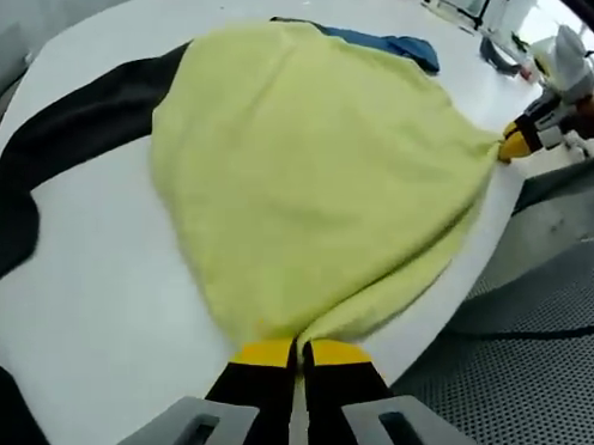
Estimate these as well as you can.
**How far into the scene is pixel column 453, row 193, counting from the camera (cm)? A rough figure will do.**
18 cm.

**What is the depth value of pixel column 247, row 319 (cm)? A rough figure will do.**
12 cm.

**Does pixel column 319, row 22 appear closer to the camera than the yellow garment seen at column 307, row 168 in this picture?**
No.

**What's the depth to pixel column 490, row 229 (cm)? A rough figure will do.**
19 cm.

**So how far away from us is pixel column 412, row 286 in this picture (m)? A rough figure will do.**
0.14 m.

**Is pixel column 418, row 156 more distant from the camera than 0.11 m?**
Yes.

